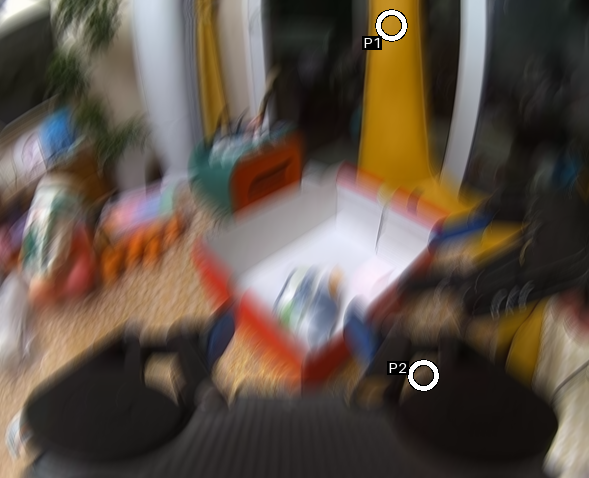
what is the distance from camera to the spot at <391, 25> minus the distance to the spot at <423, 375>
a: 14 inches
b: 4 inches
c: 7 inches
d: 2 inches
b
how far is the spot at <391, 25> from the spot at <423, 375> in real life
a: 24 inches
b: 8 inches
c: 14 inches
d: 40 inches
a
